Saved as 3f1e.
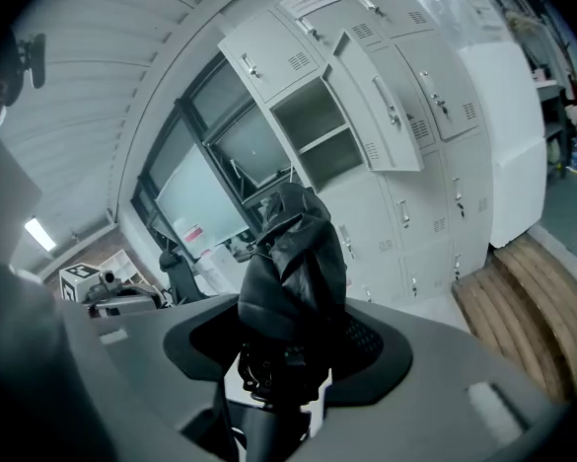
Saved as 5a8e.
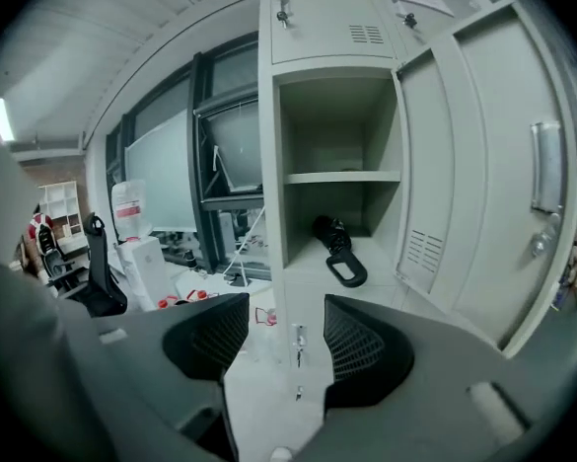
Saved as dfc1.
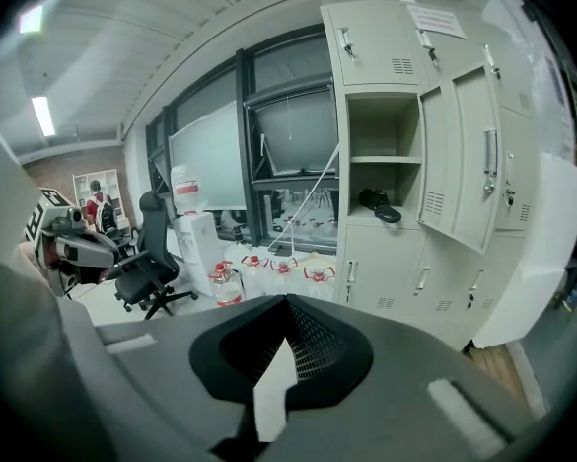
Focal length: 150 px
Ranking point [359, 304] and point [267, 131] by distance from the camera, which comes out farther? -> point [267, 131]
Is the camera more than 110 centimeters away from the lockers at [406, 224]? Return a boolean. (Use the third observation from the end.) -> false
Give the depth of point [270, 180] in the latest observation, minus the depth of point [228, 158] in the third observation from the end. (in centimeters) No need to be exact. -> -23 centimeters
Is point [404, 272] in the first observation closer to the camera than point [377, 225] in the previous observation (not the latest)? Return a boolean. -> false
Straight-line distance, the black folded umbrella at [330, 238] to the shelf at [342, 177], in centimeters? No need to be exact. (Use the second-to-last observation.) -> ~16 centimeters
